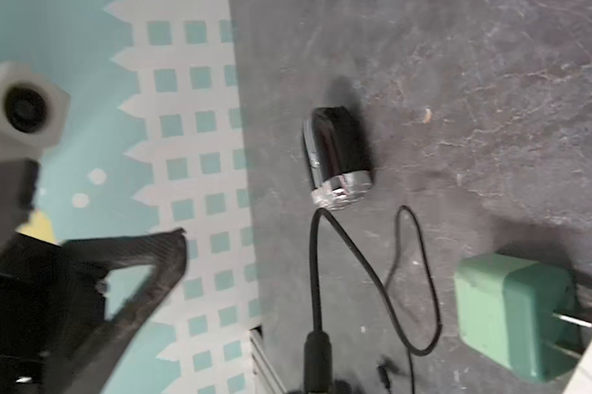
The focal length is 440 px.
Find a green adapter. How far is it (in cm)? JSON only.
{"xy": [514, 294], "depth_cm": 18.0}
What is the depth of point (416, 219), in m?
0.277
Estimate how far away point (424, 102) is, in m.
0.253
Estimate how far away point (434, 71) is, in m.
0.241
